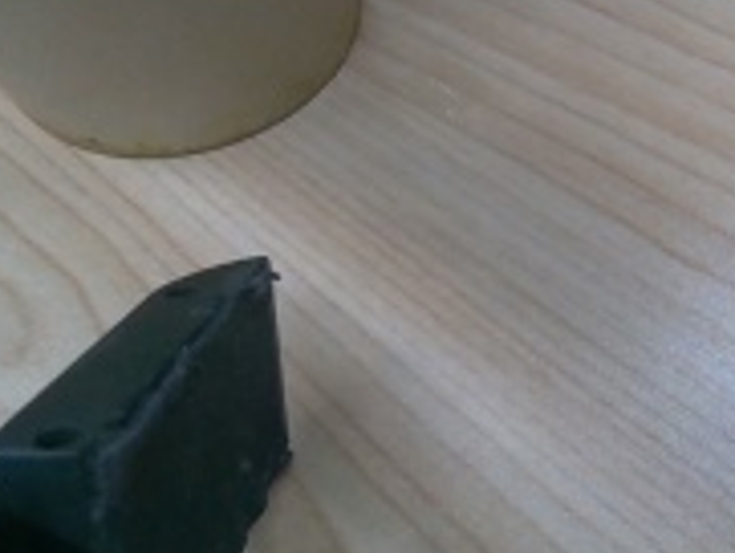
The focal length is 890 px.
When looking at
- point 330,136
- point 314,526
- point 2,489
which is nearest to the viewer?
point 2,489

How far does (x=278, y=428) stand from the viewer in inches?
3.93

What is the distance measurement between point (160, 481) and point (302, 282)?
5.0 centimetres

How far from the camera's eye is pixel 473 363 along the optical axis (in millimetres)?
107

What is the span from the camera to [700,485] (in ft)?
0.313

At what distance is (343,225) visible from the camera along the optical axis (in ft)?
0.390

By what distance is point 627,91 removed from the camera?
121mm

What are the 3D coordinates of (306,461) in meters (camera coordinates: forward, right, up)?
(0.105, -0.006, -0.021)

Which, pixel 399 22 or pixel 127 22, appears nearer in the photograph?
pixel 127 22

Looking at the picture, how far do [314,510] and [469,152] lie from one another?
0.166 ft

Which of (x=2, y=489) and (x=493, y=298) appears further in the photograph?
(x=493, y=298)

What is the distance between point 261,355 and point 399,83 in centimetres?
5.6

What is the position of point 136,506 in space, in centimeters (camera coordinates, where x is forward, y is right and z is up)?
(6.5, -1.5, -1.6)

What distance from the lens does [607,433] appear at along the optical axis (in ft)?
0.329

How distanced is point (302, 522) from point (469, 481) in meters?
0.019

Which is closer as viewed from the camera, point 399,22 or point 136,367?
point 136,367

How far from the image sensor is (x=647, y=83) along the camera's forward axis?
121 millimetres

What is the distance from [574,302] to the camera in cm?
10.8

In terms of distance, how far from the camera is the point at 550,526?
9.7 centimetres

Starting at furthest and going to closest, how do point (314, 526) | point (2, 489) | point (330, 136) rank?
point (330, 136) > point (314, 526) > point (2, 489)

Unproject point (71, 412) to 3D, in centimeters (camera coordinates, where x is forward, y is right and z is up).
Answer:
(6.7, -2.0, -0.9)

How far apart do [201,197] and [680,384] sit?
0.067 meters
